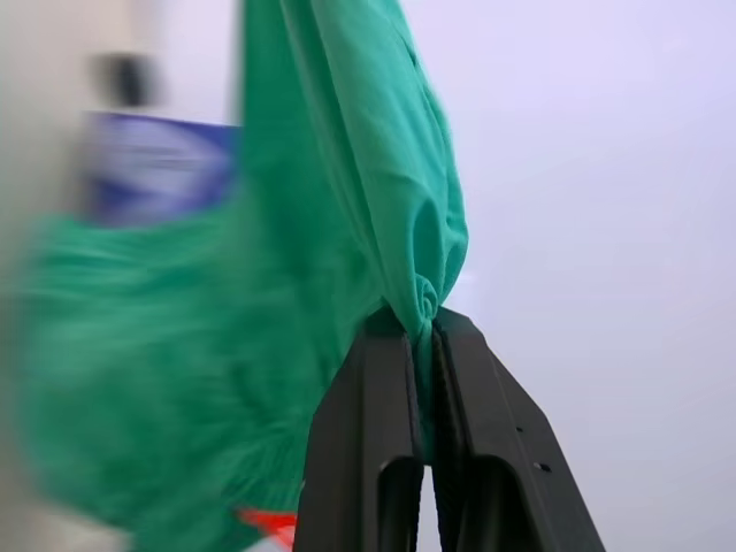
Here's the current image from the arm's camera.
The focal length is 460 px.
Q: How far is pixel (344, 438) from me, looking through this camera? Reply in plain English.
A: From the viewpoint of this photo, pixel (344, 438) is 2.5 in away.
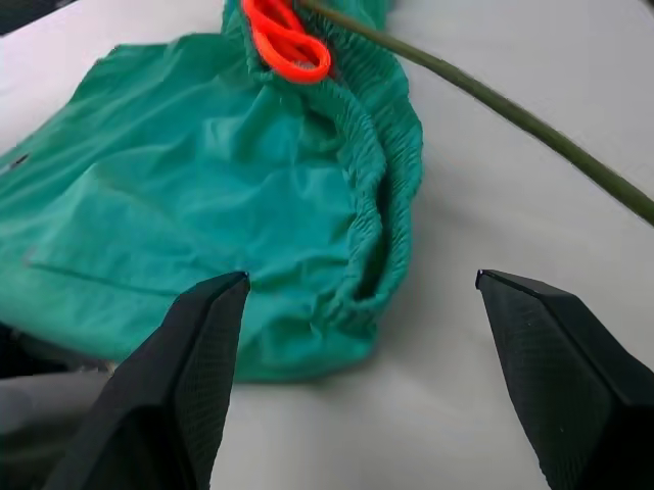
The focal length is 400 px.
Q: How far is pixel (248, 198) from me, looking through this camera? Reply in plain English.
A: From the viewpoint of this photo, pixel (248, 198) is 6.9 in away.
